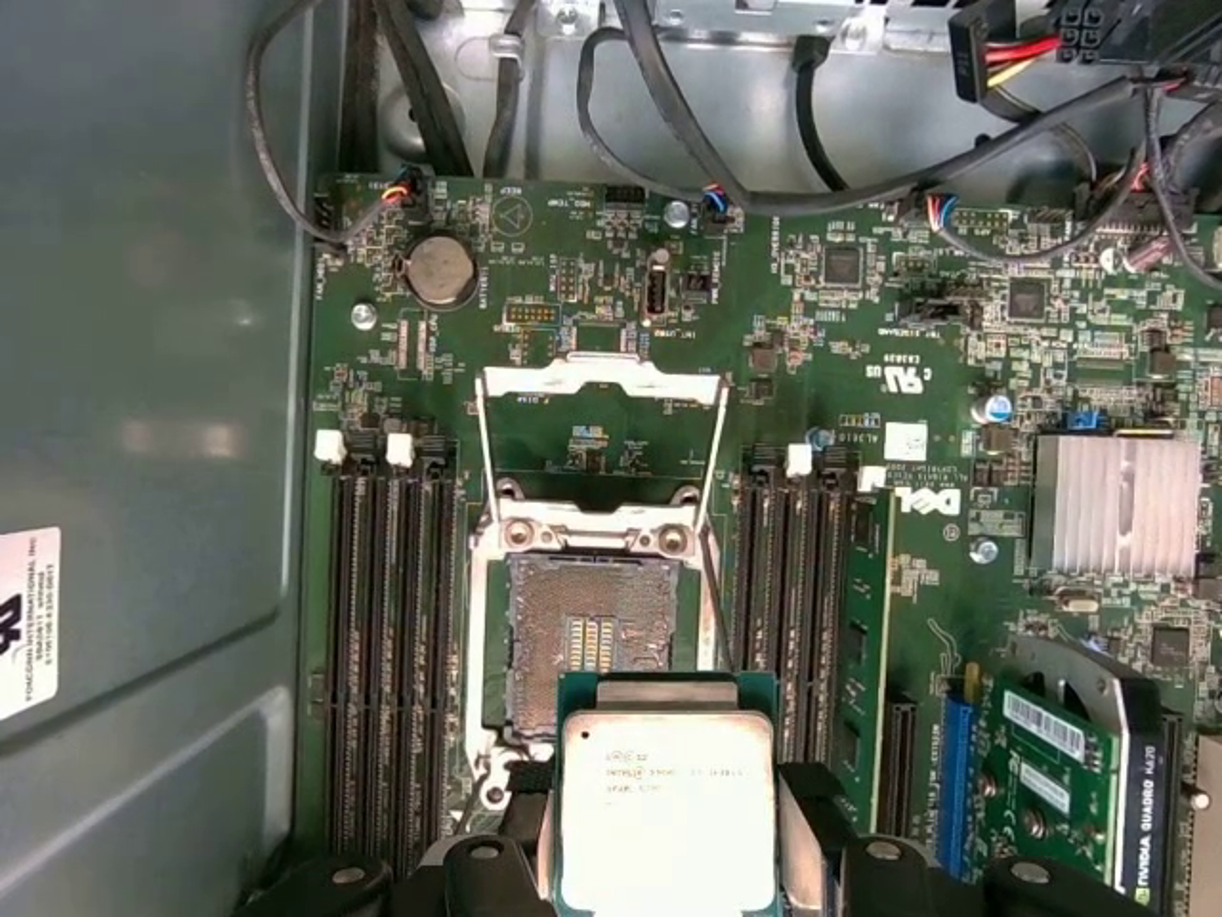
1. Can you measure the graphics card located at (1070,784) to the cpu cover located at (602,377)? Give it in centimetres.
~15.8cm
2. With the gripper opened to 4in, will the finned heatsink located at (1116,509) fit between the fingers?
yes
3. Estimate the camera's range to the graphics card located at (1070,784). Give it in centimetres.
I'd say 17.6cm.
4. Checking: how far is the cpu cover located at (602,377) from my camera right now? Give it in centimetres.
Maybe 22.6cm.
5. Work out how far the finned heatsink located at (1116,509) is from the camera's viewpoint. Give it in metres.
That's 0.221m.
